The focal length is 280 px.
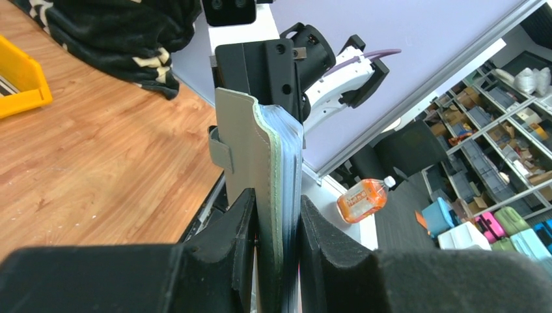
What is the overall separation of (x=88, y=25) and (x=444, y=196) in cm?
489.1

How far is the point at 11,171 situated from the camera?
1.374ft

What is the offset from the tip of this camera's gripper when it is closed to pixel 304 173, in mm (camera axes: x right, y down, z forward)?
(80, 28, 813)

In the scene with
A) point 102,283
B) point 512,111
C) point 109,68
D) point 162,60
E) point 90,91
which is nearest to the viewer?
point 102,283

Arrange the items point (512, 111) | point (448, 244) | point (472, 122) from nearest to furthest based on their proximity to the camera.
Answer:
1. point (448, 244)
2. point (512, 111)
3. point (472, 122)

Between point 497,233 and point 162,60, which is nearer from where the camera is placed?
point 162,60

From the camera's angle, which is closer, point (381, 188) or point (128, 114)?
point (128, 114)

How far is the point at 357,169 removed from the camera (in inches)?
95.49

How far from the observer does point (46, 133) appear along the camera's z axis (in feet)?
1.592

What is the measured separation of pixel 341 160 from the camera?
3.138 feet

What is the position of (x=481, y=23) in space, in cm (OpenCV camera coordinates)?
(49.0, -33.2, 67.8)

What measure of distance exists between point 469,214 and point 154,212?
4380 millimetres

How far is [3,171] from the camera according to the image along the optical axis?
1.356ft

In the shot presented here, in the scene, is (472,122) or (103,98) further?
(472,122)

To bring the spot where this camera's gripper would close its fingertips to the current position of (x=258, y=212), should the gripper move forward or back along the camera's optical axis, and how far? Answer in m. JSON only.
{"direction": "back", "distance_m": 0.028}

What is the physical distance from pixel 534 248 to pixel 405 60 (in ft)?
11.385

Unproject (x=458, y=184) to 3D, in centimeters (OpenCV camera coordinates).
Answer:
(279.6, 40.0, 438.6)

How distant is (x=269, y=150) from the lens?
107 millimetres

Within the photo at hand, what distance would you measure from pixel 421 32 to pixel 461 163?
4746 mm

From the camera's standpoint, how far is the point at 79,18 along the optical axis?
59.5 cm

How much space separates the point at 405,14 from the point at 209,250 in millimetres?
812

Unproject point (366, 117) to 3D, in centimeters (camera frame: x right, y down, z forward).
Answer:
(26.4, -12.8, 86.5)

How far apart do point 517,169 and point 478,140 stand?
0.945 metres

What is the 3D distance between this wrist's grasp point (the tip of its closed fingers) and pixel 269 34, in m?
0.140

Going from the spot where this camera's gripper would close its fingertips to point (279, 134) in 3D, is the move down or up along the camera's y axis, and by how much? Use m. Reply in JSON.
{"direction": "up", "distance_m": 0.028}

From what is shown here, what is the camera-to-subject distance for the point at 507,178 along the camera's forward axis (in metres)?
3.888

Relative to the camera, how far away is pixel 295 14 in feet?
2.473
